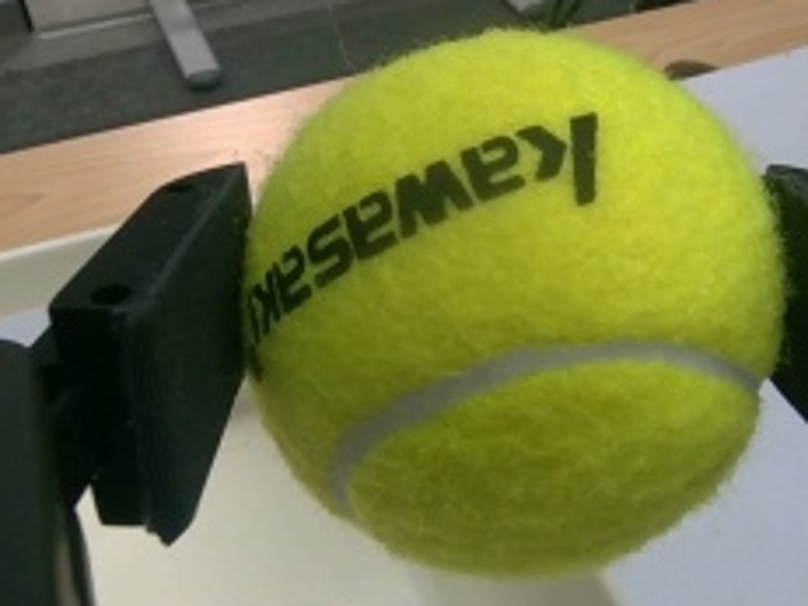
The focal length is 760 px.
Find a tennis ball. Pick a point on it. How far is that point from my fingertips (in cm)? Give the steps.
Where the fingertips would meet: pixel (487, 250), depth ≈ 10.8 cm
Tennis ball: pixel (512, 274), depth ≈ 7.8 cm
Ahead = object depth - fingertip depth = 7.8 - 10.8 = -3.0 cm
Right of the fingertips ≈ 0.1 cm
Down from the fingertips ≈ 0.4 cm
Straight-line distance = sqrt(ahead^2 + right^2 + down^2) = sqrt((-3.0)^2 + 0.1^2 + 0.4^2) = 3.0 cm
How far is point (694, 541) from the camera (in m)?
0.27
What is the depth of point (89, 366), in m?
0.08
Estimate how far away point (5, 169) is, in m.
0.39
